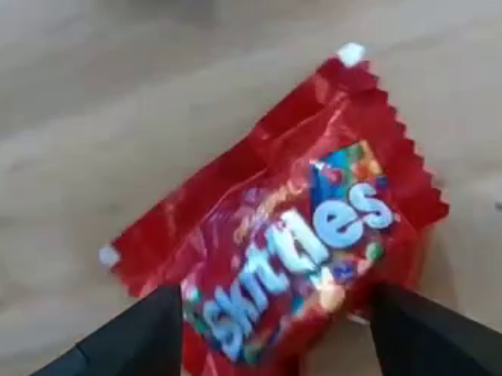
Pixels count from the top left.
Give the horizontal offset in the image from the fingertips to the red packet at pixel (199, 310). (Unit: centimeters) To be in line with the red packet at pixel (199, 310), the fingertips should slide 2.0 cm left.
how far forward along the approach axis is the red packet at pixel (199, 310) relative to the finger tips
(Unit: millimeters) Measured along the approach axis, the fingertips are short of the red packet at pixel (199, 310) by 5 mm.
